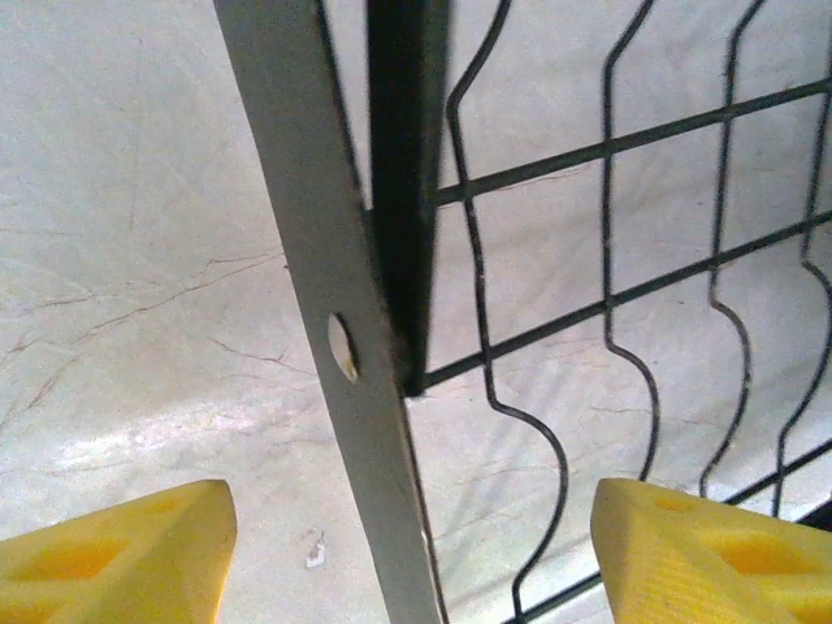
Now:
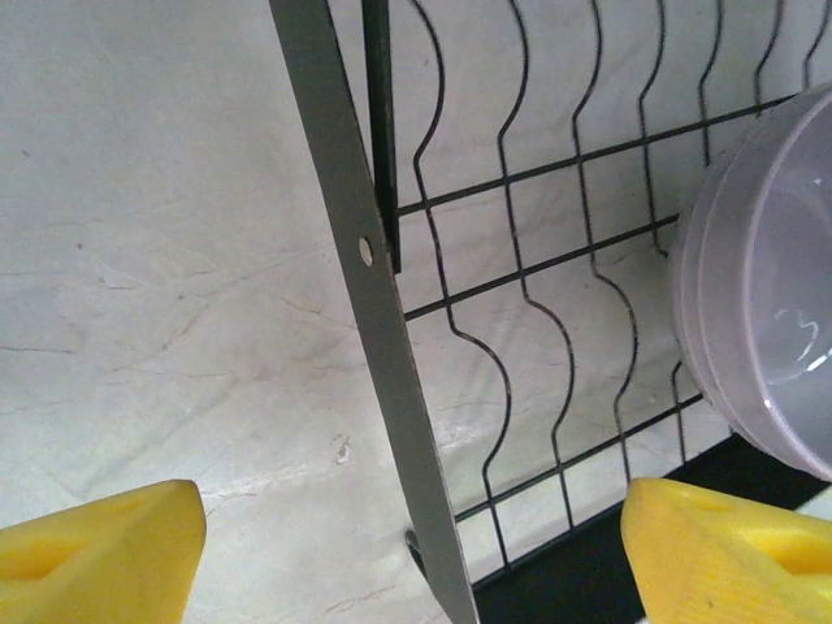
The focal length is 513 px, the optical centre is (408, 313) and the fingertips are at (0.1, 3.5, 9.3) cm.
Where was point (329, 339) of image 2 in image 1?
[295, 401]
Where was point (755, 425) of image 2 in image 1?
out of view
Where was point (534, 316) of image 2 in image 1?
[607, 354]
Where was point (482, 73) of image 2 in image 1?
out of view
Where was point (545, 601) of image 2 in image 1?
out of view
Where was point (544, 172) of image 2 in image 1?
[668, 135]
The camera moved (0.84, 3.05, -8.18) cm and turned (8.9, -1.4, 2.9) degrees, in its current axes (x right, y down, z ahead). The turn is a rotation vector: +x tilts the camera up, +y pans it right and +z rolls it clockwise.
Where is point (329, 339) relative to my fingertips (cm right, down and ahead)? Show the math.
Match in image 1: (295, 401)
Lens distortion: small
With the camera's turn undone = (295, 401) rotated by (-8.9, 1.4, -2.9) degrees = (311, 491)
Parallax in y = 491 - 339 = 152 px
Pixels from centre = 491 - 313 = 178 px
Depth = (focal length * move down - pixels from centre * move ahead) / parallax = (513 * 3.05 - 178 * (-8.18)) / 152 = (1564.65 - (-1456.04)) / 152 = 3020.69 / 152 = 19.9 cm
Right of the camera = (x - centre x) * depth / focal length = (329 - 408) * 19.9 / 513 = -3.1 cm
Down from the camera = (y - centre y) * depth / focal length = (339 - 313) * 19.9 / 513 = 1.0 cm
Offset = (right, down, depth) - fingertips = (-3.1, 1.0, 19.9) - (0.1, 3.5, 9.3) = (-3.2, -2.5, 10.6) cm
Between the fingers? no
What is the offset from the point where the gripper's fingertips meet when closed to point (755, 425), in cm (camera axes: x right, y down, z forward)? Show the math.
Match in image 1: out of view, so can't triangulate
Estimated depth: about 17.7 cm
Right of the camera: about 12.2 cm
Down from the camera: about 3.9 cm
Offset = (right, down, depth) - fingertips = (12.2, 3.9, 17.7) - (0.1, 3.5, 9.3) = (12.1, 0.4, 8.4) cm
Between the fingers? no
